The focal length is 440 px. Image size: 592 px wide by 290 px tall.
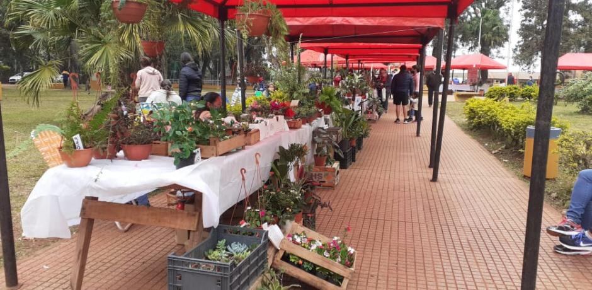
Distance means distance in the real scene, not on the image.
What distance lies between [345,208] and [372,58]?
1574cm

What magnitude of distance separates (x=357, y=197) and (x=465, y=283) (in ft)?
7.42

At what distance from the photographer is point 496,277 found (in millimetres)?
3324

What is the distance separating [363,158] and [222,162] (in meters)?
5.34

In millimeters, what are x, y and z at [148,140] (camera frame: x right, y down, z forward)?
(-962, -31, 2854)

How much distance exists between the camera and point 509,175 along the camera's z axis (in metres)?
6.69

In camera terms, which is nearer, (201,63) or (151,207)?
(151,207)

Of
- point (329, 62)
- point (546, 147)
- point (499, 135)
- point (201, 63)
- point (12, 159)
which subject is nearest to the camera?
point (546, 147)

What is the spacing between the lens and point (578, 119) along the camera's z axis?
13.6 metres

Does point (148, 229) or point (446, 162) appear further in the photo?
point (446, 162)

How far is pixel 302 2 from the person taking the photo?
604cm

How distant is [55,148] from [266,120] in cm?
180

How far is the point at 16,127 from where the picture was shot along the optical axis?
33.0ft

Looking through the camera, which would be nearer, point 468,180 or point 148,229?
point 148,229

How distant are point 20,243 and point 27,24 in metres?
8.66

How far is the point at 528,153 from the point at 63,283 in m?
6.04

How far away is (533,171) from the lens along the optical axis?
2264mm

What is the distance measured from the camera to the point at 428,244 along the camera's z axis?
155 inches

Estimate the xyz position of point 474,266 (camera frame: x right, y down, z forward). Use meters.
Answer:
(1.44, 0.98, 3.51)

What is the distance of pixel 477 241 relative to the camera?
4035 millimetres

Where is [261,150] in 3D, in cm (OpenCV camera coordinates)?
(-30, 5, 372)

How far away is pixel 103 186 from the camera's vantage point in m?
2.55

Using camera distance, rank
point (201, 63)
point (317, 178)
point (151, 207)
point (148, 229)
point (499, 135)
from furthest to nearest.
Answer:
1. point (201, 63)
2. point (499, 135)
3. point (317, 178)
4. point (148, 229)
5. point (151, 207)
